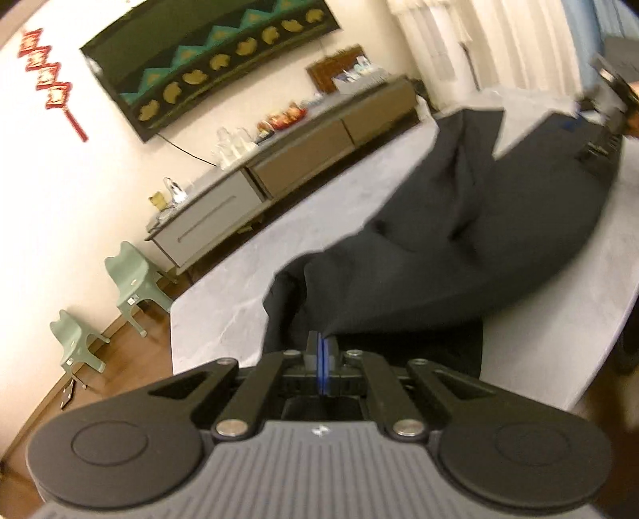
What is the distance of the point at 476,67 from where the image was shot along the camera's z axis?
1.647 metres

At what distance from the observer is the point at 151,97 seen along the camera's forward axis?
4.176 ft

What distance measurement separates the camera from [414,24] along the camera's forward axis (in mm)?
1403

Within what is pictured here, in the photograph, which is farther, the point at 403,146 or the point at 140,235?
the point at 140,235

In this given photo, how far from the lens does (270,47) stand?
1.389 meters

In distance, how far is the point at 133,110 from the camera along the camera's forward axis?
1.266 metres

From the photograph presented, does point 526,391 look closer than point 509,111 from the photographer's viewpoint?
Yes

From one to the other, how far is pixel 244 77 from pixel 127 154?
85.1cm

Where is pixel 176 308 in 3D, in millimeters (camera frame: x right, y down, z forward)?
(-357, 86, 682)

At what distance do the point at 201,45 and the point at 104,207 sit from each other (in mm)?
1145

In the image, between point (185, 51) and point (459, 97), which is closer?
point (185, 51)

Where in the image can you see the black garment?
(459, 239)

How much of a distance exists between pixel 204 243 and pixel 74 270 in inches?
42.34

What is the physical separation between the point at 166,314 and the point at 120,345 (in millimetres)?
528

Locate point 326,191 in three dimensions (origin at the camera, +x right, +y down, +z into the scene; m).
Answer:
(0.013, -0.194, 0.695)

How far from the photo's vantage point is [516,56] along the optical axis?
50.80 inches

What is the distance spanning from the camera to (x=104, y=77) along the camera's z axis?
1.083 metres

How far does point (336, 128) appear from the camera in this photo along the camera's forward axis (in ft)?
5.014
